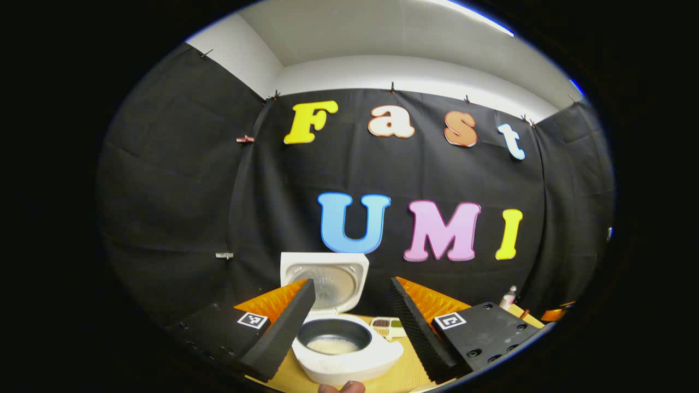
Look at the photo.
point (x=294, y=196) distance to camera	0.805 m.
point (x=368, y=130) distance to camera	0.820 m.
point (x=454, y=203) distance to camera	0.684 m.
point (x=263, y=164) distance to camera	0.840 m.
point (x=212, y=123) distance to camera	0.607 m.
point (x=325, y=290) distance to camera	0.415 m.
